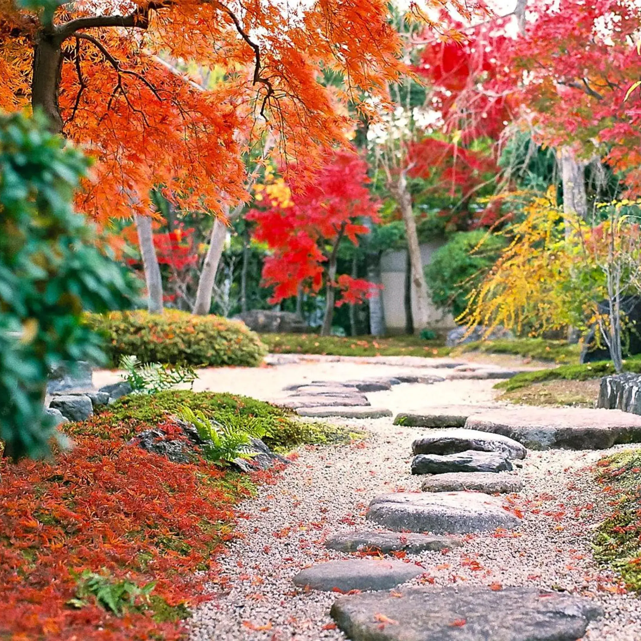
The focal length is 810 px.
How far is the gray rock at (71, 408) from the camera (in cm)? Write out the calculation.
Edge pixels: (49, 407), (93, 407)
True size ≈ 30.5 cm
Size in pixels = 93 − 49 = 44 px
Distance from the camera = focal length × true size / size in pixels = 810 × 30.5 / 44 = 561.5 cm
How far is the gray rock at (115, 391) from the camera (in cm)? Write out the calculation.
Edge pixels: (98, 389), (132, 389)
True size ≈ 31.2 cm
Size in pixels = 132 − 98 = 34 px
Distance from the camera = focal length × true size / size in pixels = 810 × 31.2 / 34 = 743.3 cm
